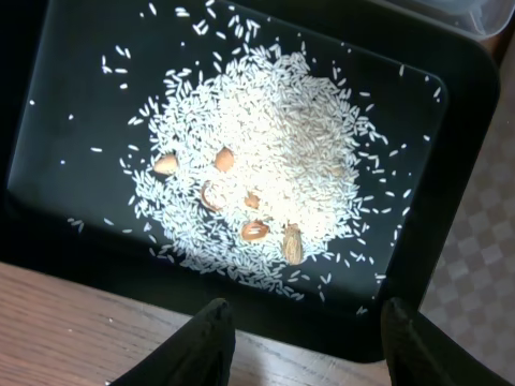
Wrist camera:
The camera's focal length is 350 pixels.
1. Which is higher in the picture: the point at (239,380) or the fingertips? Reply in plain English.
The fingertips are higher in the picture.
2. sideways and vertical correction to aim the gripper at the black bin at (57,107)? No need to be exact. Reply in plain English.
6 inches left and 1 inch up to line up with the black bin at (57,107).
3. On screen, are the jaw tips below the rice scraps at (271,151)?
Yes.
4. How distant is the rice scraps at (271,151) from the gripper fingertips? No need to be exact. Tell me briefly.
5 inches in a straight line.
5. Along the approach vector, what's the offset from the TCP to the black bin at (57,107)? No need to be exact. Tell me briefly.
6 inches more.
